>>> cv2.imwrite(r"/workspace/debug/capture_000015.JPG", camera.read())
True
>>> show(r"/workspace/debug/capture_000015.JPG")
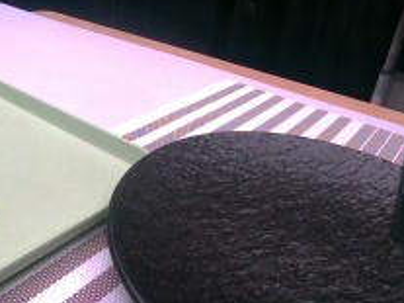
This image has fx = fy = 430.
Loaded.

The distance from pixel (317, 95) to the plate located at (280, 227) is 298 millimeters.
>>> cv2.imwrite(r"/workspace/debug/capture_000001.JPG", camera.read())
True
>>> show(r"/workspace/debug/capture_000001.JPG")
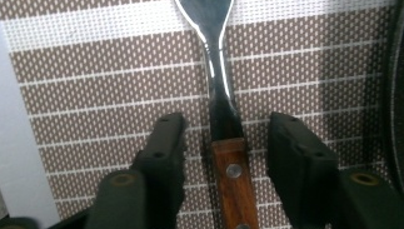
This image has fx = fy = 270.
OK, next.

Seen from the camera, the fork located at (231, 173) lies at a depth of 102 millimeters.
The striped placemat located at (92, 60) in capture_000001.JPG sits 103 millimeters from the camera.
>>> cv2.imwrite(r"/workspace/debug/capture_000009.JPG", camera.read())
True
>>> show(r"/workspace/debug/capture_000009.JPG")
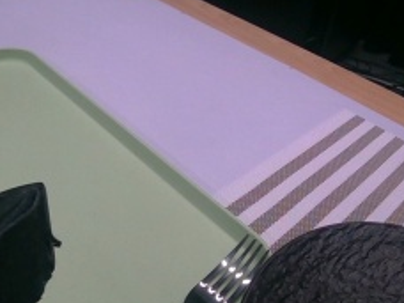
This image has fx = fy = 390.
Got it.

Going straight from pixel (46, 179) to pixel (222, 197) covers 136 millimeters.
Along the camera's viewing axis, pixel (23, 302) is 74 millimeters out.
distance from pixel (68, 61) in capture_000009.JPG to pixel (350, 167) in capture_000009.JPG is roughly 321 millimeters
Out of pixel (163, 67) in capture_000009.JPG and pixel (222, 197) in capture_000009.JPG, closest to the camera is pixel (222, 197) in capture_000009.JPG.
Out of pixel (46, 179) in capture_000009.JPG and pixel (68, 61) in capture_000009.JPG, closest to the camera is pixel (46, 179) in capture_000009.JPG.
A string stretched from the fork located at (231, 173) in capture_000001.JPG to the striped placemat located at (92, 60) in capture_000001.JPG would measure 67 millimeters.
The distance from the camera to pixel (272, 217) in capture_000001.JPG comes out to 126 millimeters.
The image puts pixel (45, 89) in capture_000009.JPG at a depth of 389 millimeters.
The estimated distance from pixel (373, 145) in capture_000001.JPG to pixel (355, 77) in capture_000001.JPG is 31 millimeters.
